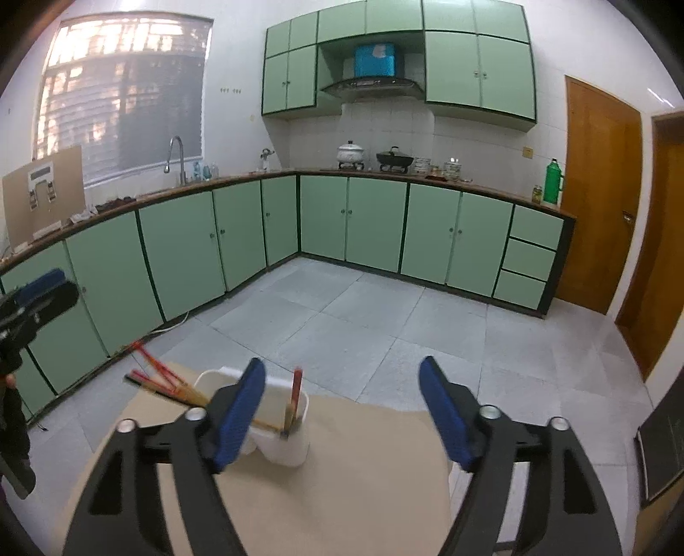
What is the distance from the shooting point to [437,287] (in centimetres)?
188.1

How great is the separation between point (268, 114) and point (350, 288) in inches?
72.78

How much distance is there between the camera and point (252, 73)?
1.733 m

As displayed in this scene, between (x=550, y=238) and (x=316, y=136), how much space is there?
232.5 centimetres

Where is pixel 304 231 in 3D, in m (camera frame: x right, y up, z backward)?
(-0.333, 0.523, -2.266)

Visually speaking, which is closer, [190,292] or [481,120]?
[190,292]

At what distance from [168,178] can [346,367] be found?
1.771 m

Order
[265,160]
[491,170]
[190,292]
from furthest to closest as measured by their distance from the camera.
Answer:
1. [265,160]
2. [491,170]
3. [190,292]

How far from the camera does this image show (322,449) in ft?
1.120

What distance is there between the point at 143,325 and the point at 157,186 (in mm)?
989

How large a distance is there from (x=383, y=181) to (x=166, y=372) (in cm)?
180.3

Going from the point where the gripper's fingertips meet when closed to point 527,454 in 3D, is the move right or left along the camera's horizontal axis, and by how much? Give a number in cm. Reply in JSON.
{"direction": "right", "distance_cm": 6.4}

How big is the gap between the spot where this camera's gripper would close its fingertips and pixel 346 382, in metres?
1.043

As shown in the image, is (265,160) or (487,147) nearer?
(487,147)

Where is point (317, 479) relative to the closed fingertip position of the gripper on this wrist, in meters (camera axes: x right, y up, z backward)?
(-0.036, -0.227, -0.168)

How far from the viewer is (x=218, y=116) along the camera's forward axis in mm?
1666

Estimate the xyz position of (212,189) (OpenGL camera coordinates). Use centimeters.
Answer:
(-77.4, 60.4, -134.7)

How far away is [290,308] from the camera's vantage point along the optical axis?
162.9cm

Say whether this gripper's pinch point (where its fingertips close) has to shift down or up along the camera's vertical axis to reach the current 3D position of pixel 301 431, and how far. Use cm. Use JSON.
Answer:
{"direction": "down", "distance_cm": 12.3}

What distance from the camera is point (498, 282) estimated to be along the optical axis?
5.288ft

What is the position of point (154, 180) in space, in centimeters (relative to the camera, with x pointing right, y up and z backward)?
(-133.6, 78.1, -138.4)

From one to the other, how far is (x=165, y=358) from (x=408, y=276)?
173.0 cm

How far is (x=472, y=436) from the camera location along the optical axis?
7.0 cm

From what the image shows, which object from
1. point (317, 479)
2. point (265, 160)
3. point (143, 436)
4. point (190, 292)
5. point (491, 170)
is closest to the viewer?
point (143, 436)

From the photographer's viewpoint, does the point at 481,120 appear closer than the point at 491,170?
Yes

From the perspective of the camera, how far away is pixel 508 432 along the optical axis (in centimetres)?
6.5

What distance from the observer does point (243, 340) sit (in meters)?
1.324
